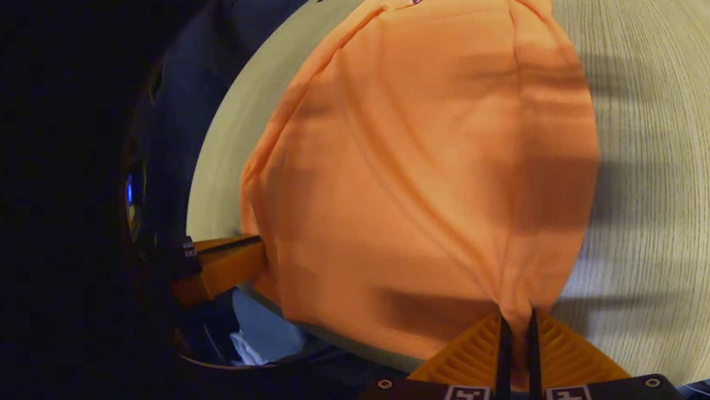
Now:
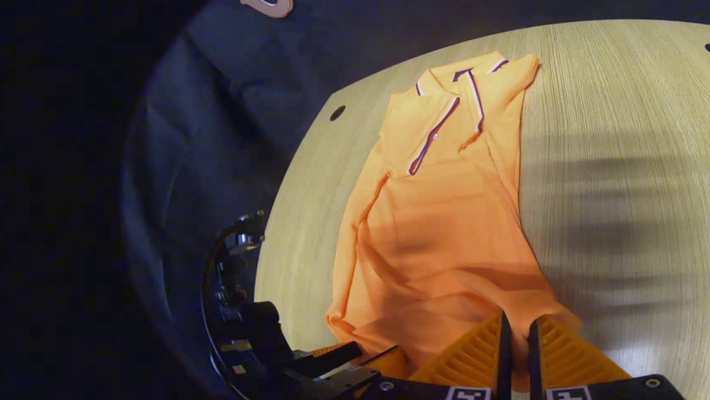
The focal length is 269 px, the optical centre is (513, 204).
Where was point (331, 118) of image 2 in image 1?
[319, 1]
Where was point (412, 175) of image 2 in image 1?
[415, 4]
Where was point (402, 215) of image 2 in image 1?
[394, 32]
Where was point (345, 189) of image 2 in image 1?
[323, 36]
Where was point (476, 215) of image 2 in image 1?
[497, 23]
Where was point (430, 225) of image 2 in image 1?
[432, 34]
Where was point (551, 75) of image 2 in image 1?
out of view
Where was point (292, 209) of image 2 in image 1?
[253, 79]
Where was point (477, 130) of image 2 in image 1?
out of view
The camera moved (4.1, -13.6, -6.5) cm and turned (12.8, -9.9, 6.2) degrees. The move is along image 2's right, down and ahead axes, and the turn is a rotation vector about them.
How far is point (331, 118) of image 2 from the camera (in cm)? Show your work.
Match in image 1: (319, 1)
Lens distortion: too large to triangulate
Estimated depth ≈ 51.8 cm
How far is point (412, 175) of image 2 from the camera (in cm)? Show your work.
Match in image 1: (415, 4)
Lens distortion: too large to triangulate
Estimated depth ≈ 32.0 cm
